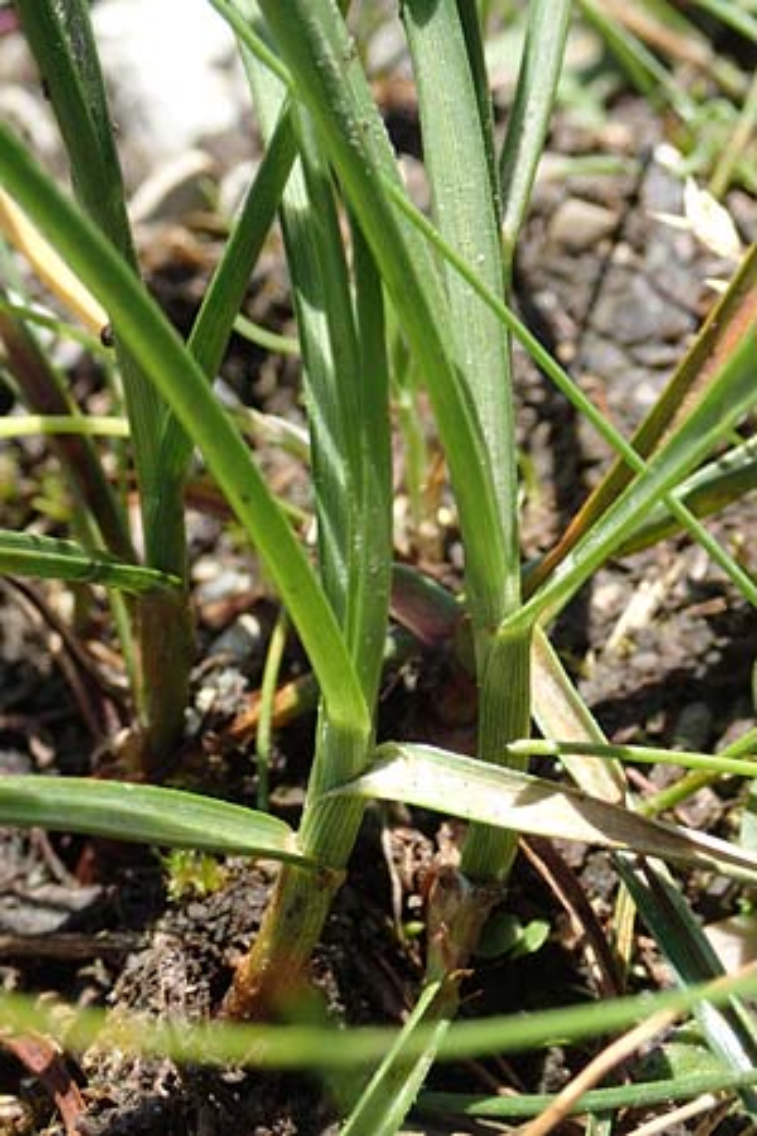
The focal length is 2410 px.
The actual distance between the green grass blade seen at <233, 278> and the small pebble seen at <581, 225> is close to 10 cm.
Of the pair the green grass blade seen at <233, 278> and the small pebble seen at <581, 225>, the one farther out is the small pebble.
Seen from the camera, the spot at pixel <291, 485> lies at a depth of 29 cm.
From the look of it, the spot at pixel <278, 155> is 21 cm from the camera.
distance from the spot at pixel <278, 155> to the spot at pixel <291, 485> is roughly 8 cm
